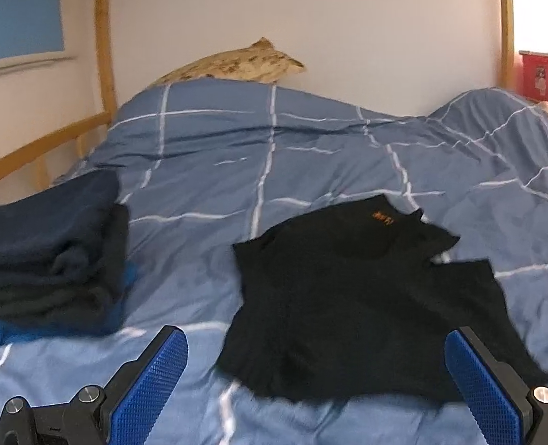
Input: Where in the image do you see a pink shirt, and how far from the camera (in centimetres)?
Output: The camera can't see the pink shirt from here.
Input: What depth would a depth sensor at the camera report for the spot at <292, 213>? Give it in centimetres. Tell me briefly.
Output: Somewhere near 56.3 cm.
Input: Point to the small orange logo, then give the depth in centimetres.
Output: <378, 216>, 51.8 cm
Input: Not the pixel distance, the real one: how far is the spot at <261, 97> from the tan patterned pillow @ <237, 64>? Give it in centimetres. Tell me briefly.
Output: Around 15.6 cm.
